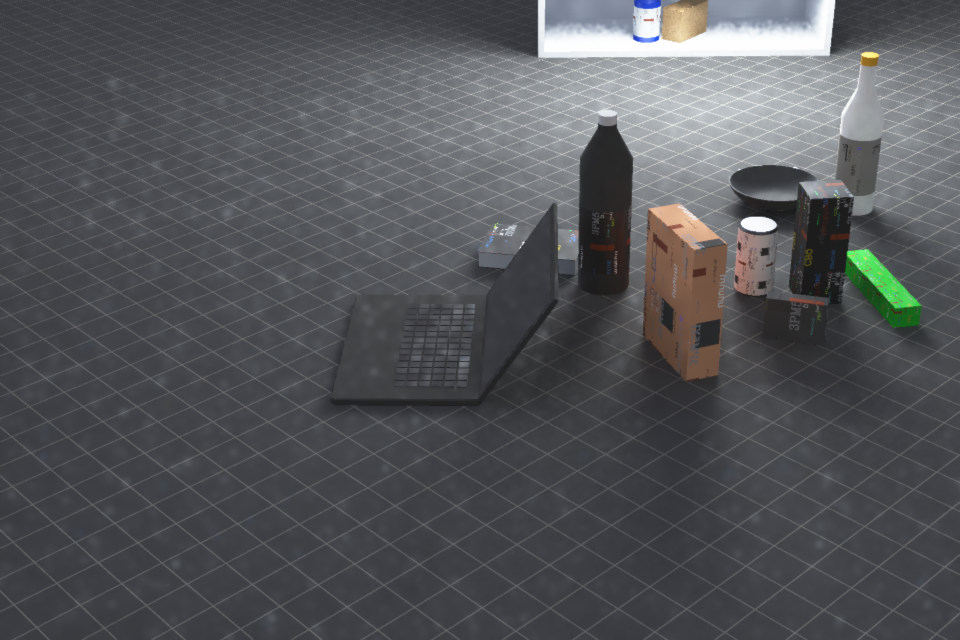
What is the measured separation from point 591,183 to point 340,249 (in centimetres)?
52.0

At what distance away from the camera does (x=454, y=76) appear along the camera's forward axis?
3395 millimetres

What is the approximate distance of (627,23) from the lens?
368.5cm

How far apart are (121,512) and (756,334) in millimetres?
1029

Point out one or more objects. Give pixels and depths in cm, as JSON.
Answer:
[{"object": "bottle", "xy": [861, 138], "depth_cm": 258.7}]

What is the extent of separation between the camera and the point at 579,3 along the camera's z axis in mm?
3710

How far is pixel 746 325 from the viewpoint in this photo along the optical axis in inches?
90.56

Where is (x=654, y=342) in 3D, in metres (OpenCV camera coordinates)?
(0.277, 0.036, 2.238)

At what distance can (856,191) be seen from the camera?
263.8cm

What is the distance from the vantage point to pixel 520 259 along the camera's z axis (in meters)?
2.298

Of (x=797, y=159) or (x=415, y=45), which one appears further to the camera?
(x=415, y=45)

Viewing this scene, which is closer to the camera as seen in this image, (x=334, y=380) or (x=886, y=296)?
(x=334, y=380)

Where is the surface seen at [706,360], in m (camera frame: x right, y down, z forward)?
(0.344, 0.062, 2.144)

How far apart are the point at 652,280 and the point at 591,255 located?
0.194m

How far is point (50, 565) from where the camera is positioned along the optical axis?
179.2 centimetres

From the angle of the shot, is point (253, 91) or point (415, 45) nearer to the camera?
point (253, 91)

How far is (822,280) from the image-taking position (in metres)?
2.334

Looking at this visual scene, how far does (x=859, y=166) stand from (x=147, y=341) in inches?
52.07
